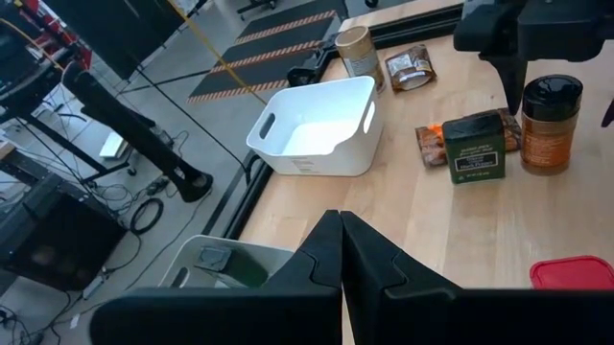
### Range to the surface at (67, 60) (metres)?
About 2.41 m from the camera.

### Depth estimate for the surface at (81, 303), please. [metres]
I'd estimate 1.95 m.

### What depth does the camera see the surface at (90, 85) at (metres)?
I'd say 1.58 m.

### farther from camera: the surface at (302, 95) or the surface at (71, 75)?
The surface at (71, 75) is more distant.

